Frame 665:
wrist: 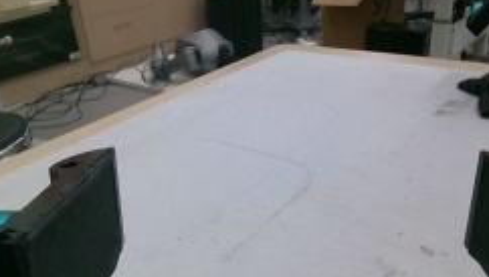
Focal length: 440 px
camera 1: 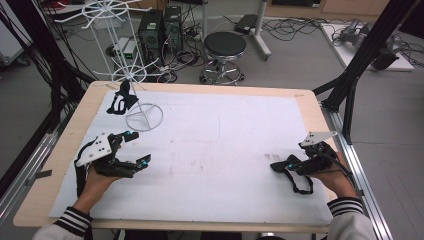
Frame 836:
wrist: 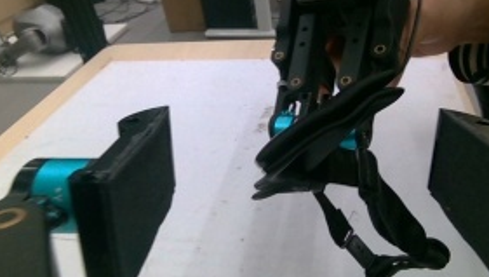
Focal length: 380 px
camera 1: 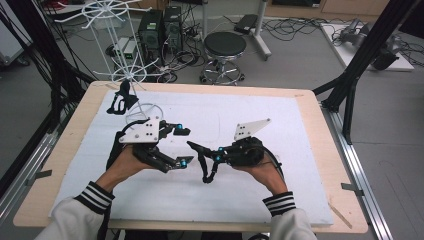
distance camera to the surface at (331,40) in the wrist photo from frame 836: 0.212 meters
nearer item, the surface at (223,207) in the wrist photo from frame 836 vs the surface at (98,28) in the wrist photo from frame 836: the surface at (223,207) in the wrist photo from frame 836
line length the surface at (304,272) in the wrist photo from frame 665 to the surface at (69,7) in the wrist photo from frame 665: 2.886 meters
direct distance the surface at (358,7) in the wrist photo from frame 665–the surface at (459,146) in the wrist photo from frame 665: 2.039 meters
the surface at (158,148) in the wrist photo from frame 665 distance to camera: 0.418 meters
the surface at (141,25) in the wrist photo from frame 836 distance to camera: 2.620 meters
